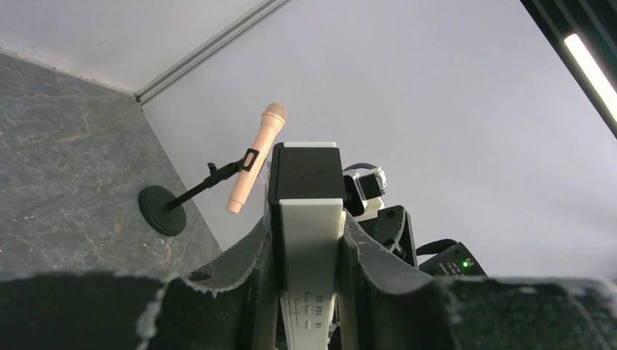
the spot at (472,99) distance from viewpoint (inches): 29.9
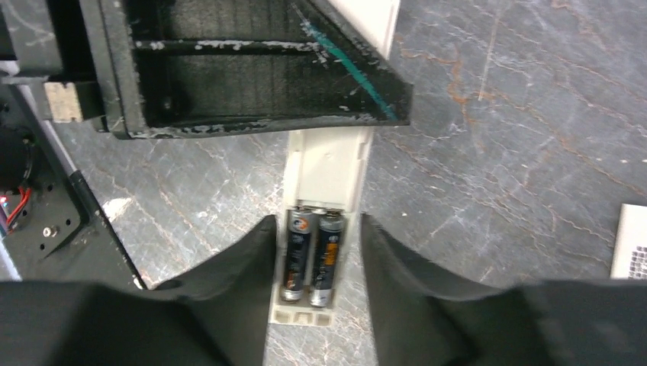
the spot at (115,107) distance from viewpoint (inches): 3.3
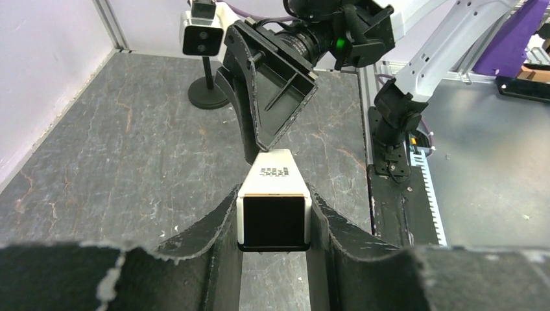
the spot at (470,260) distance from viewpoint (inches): 1.3
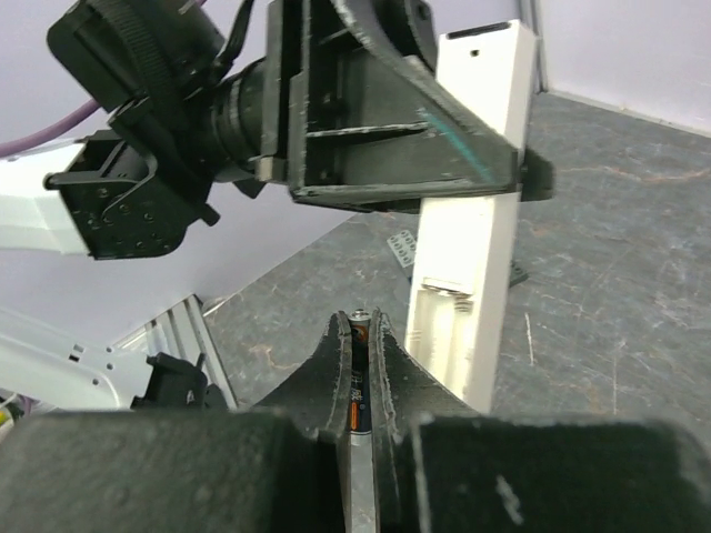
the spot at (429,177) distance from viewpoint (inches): 6.6
